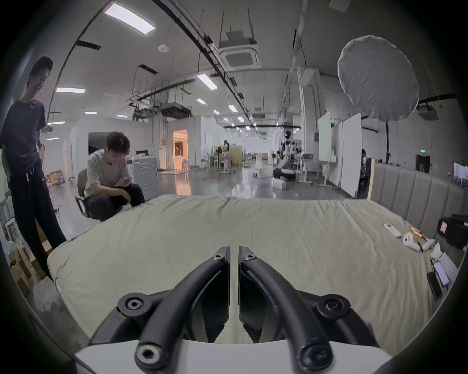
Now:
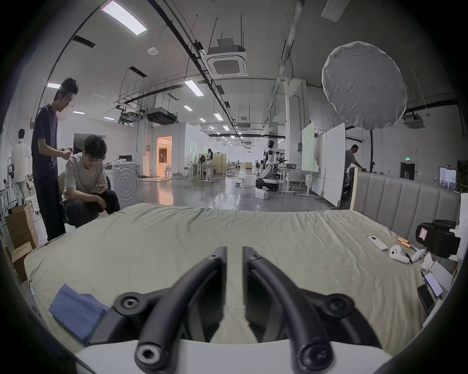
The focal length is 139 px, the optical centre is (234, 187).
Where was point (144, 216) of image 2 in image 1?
[173, 206]
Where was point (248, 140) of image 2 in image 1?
[263, 130]
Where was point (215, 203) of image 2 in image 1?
[232, 193]
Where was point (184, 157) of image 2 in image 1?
[200, 150]
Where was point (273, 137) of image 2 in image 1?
[289, 127]
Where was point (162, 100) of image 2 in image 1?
[175, 95]
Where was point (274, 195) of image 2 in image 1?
[291, 185]
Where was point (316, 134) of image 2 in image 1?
[332, 124]
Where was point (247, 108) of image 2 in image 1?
[261, 99]
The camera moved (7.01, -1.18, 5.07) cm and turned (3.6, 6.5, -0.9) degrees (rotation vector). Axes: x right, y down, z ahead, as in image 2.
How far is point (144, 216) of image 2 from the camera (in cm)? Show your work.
Same point in image 1: (173, 206)
Lens distortion: too large to triangulate
Estimated depth ≈ 79.7 cm
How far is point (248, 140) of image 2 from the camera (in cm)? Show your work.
Same point in image 1: (263, 130)
Lens distortion: small
With the camera's turn undone = (263, 130) rotated by (-3.6, -6.5, 0.9) degrees = (247, 141)
Disparity in x = 247 - 248 = -1 px, too small to triangulate
Estimated depth ≈ 680.5 cm
